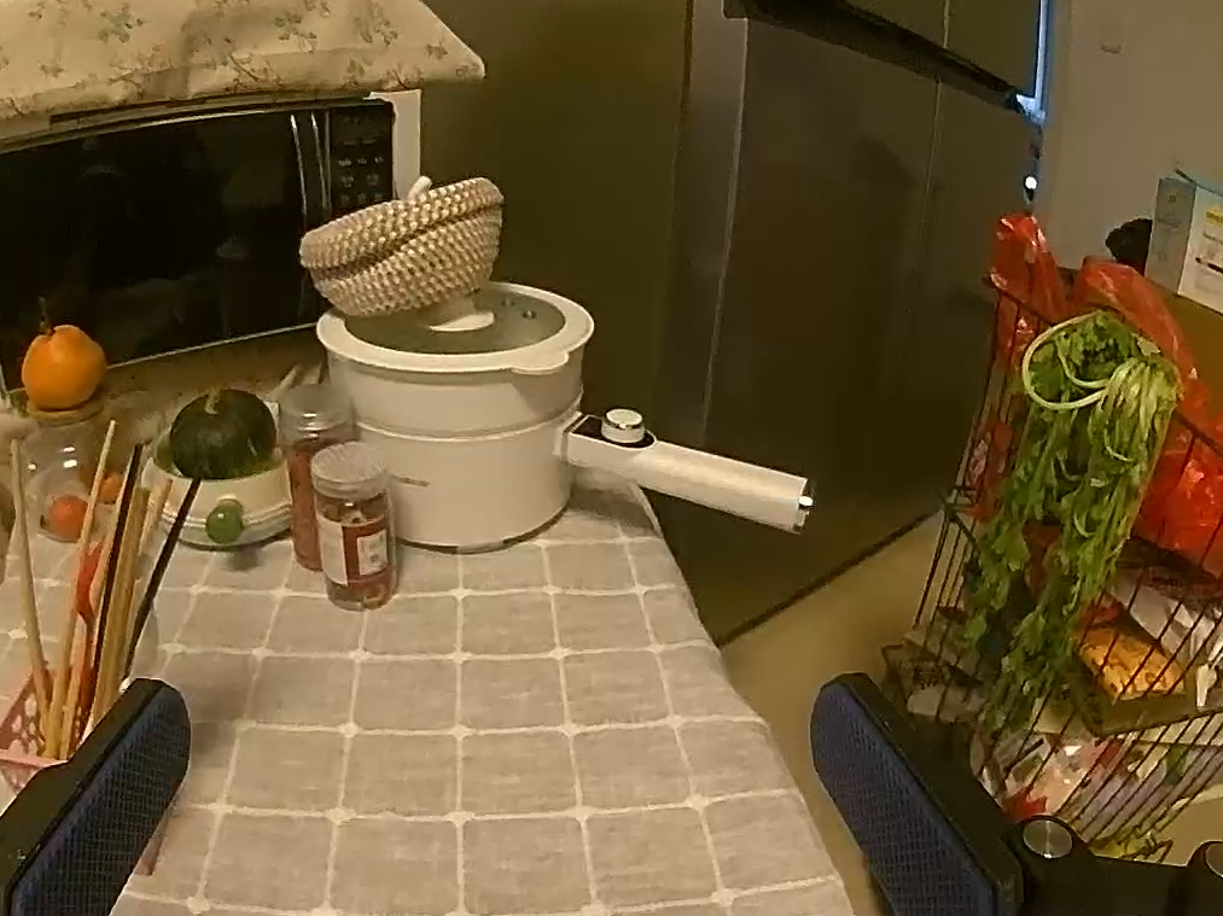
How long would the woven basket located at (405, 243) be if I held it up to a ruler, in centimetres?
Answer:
16.5 centimetres
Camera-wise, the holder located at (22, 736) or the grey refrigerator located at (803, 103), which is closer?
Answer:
the holder
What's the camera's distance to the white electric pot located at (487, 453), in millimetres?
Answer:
574 millimetres
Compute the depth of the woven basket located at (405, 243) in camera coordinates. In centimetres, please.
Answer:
54.3 centimetres
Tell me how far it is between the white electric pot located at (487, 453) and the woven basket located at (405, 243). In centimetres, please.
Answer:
17.4 centimetres
